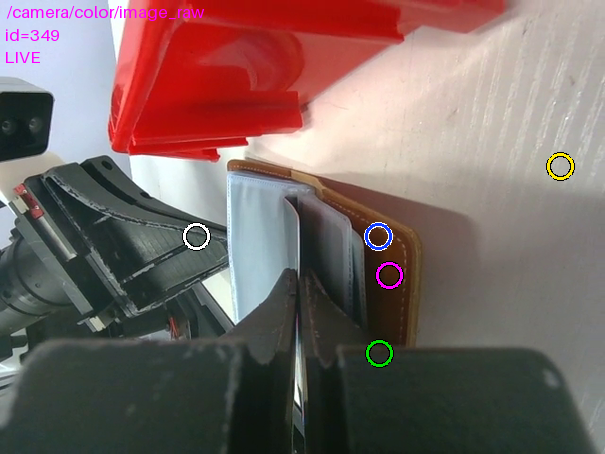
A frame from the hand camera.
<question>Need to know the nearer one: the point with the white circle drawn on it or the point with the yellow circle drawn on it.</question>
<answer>The point with the yellow circle drawn on it</answer>
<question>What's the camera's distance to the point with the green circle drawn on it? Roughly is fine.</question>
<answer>3 cm</answer>
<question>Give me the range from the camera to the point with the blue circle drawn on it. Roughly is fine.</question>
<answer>13 cm</answer>
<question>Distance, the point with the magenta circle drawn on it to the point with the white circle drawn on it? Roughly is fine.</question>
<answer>13 cm</answer>
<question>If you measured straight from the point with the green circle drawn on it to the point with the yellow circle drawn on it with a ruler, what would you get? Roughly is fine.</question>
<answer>7 cm</answer>
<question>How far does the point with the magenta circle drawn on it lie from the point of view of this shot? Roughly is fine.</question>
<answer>13 cm</answer>
